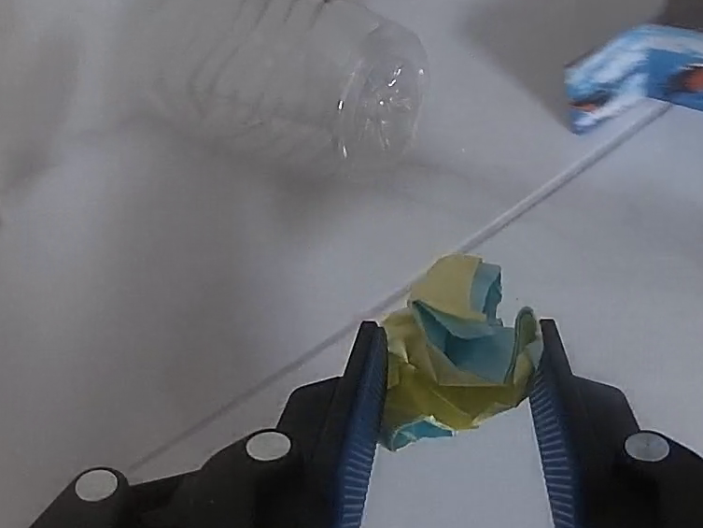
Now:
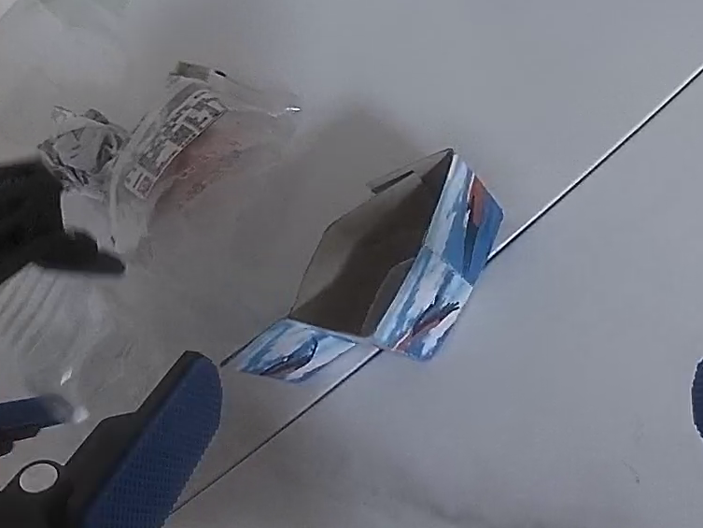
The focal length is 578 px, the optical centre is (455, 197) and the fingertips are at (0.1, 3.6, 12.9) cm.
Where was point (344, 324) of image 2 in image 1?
out of view
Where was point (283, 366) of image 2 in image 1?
[593, 99]
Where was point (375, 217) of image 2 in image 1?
out of view
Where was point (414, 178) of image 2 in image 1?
out of view
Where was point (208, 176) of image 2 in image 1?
out of view
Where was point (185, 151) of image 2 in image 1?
out of view
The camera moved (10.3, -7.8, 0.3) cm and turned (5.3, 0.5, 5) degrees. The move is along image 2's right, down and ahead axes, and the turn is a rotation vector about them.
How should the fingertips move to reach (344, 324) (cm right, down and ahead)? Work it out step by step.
In image 1: out of view, so can't triangulate
Depth ≈ 15.8 cm
Right of the camera = (x − centre x) × depth / focal length = (344 − 455) × 15.8 / 578 = -3.0 cm
Down from the camera = (y − centre y) × depth / focal length = (324 − 197) × 15.8 / 578 = 3.5 cm
Offset = (right, down, depth) − fingertips = (-3.0, 3.5, 15.8) − (0.1, 3.6, 12.9) = (-3.1, -0.1, 2.9) cm
Would the fingertips close on that exact spot? no
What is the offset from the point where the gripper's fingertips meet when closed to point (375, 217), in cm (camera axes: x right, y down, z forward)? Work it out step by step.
In image 1: out of view, so can't triangulate
Depth ≈ 17.2 cm
Right of the camera = (x − centre x) × depth / focal length = (375 − 455) × 17.2 / 578 = -2.4 cm
Down from the camera = (y − centre y) × depth / focal length = (217 − 197) × 17.2 / 578 = 0.6 cm
Offset = (right, down, depth) − fingertips = (-2.4, 0.6, 17.2) − (0.1, 3.6, 12.9) = (-2.5, -3.0, 4.3) cm
Would the fingertips close on that exact spot? no
